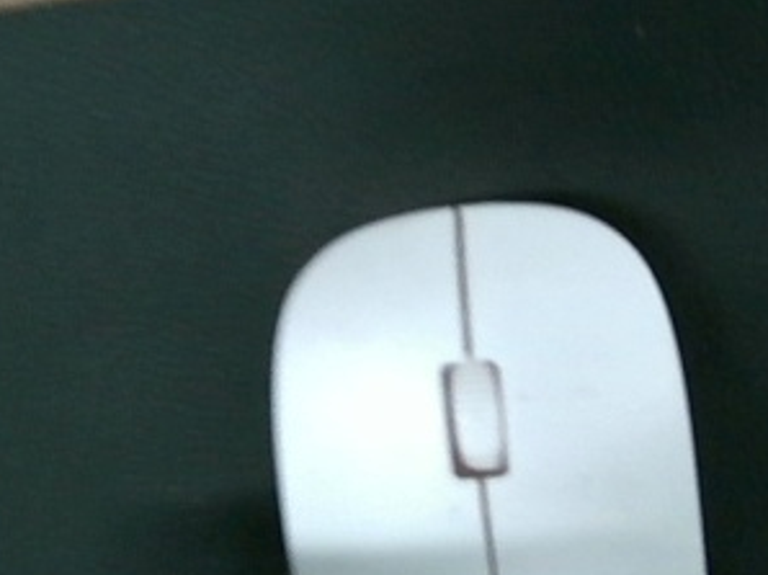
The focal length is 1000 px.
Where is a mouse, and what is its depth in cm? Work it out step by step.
Location: (488, 447)
Endpoints: (290, 567), (703, 528)
Size in the image = sqrt((703 - 290)^2 + (567 - 528)^2) = 415 px
True size ≈ 5.9 cm
Depth = focal length * true size / size in the image = 1000 * 5.9 / 415 = 14.2 cm
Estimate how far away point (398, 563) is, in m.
0.14
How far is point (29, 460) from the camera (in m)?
0.16
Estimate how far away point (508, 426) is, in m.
0.14
